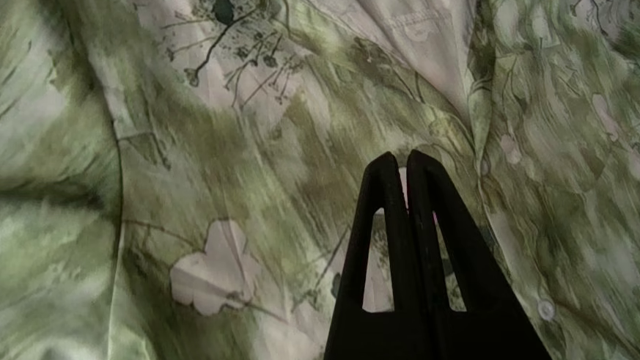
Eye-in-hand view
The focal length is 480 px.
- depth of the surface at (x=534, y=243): 31.3cm
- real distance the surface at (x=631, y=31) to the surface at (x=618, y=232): 21.0cm
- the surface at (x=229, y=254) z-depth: 23.7cm
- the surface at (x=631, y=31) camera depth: 42.9cm
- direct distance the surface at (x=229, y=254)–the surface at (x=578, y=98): 30.4cm
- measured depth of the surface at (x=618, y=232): 34.6cm
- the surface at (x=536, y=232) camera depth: 31.7cm
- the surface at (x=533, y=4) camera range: 37.7cm
